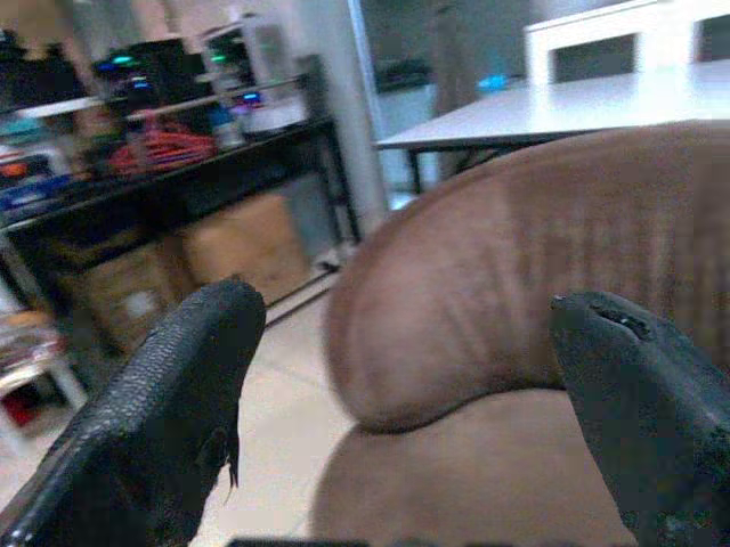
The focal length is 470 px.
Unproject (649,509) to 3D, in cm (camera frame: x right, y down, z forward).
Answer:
(4.3, 3.6, 7.1)

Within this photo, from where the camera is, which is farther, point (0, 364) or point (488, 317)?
point (0, 364)

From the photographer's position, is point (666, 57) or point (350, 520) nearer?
point (350, 520)

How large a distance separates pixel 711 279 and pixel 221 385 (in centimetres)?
67.6

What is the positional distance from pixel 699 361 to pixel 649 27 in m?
1.46

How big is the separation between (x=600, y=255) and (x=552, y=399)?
23.6 centimetres

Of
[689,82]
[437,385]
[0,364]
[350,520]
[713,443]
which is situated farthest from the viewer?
[0,364]

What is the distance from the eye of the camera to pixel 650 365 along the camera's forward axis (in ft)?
0.23

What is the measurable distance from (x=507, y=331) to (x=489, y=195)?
21.5 cm

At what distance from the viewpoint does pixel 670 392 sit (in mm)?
66

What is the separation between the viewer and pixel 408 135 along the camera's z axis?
1.13 m

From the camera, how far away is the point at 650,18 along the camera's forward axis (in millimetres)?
1182

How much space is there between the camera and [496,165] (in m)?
0.76

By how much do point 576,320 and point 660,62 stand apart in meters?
1.44

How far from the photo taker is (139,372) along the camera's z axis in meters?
0.07

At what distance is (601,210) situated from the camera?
0.66m

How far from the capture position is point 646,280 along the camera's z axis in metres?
0.63

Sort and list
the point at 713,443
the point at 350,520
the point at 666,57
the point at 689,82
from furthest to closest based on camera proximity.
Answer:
1. the point at 666,57
2. the point at 689,82
3. the point at 350,520
4. the point at 713,443

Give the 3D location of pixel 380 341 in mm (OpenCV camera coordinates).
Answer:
(15, 99, 694)

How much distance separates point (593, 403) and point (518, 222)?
0.66 m

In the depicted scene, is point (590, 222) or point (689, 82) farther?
point (689, 82)

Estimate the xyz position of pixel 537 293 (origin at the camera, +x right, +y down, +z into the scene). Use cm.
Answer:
(25.4, 2.8, 70.7)

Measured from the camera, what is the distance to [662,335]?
0.07 meters
